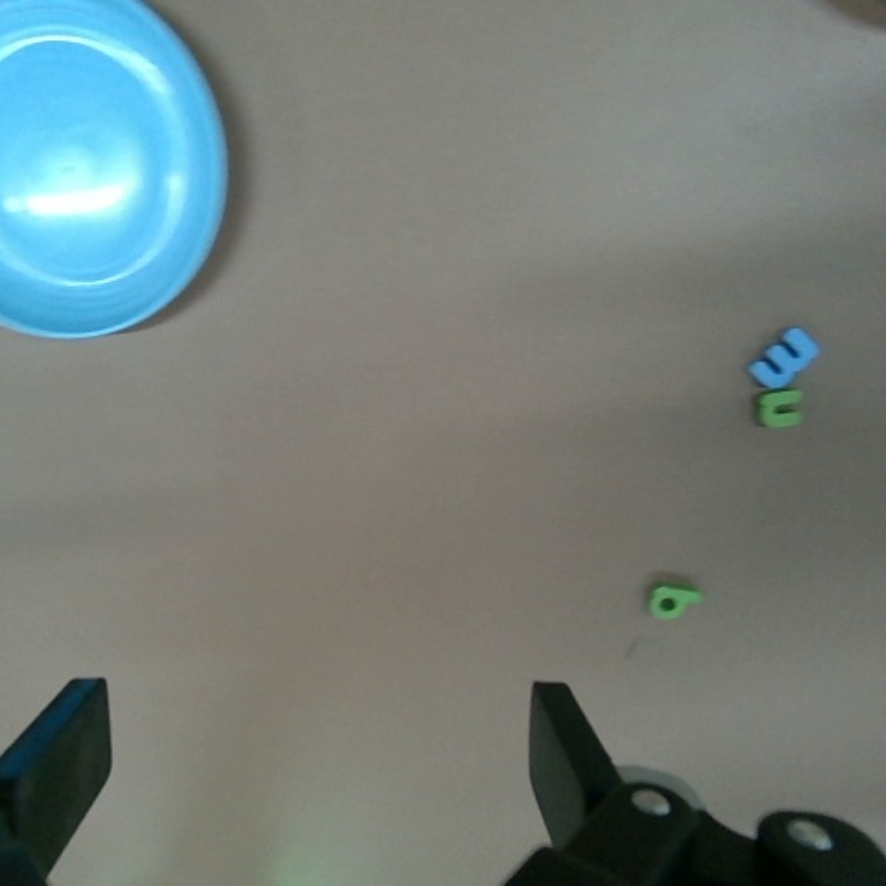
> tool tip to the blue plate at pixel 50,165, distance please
Around 15.5 in, I'd say.
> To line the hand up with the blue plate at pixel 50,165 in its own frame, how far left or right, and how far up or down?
Shift 7.0 in left and 8.3 in up.
